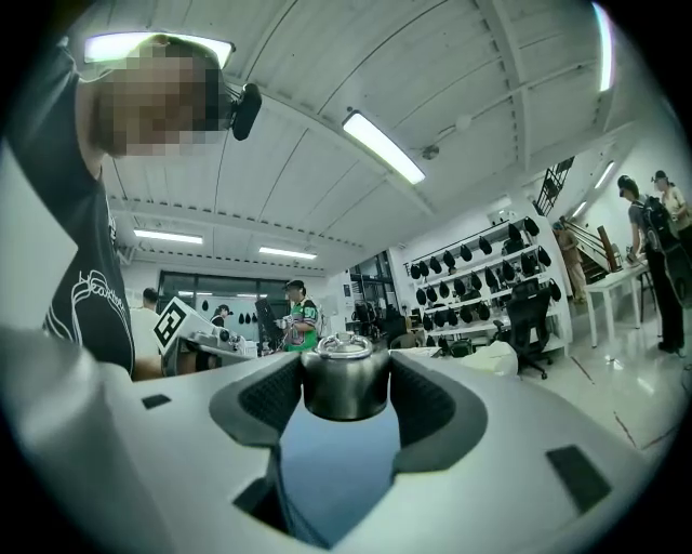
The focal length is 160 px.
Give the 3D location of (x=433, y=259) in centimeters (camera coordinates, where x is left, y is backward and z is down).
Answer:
(-138.3, -237.7, -25.1)

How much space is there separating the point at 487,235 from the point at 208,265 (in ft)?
18.670

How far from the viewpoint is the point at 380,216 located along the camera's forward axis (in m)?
3.032

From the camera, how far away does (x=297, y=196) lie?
2.222 metres

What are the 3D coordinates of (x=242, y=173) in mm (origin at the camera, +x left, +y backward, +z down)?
(1261, -1623, -1250)

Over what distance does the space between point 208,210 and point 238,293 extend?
2.600 metres

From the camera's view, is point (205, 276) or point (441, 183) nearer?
point (441, 183)

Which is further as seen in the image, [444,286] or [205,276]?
[205,276]

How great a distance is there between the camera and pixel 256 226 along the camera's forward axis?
2535mm

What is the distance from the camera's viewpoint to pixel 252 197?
2027 millimetres

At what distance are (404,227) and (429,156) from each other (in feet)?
7.209

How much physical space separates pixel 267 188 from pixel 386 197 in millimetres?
1834

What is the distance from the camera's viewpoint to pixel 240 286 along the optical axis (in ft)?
13.301

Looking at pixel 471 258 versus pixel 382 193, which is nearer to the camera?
pixel 471 258

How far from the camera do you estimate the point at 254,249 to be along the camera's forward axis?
3.438 metres

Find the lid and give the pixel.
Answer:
(346, 379)

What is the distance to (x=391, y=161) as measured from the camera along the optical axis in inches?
57.61

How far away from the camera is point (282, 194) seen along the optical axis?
2117 mm
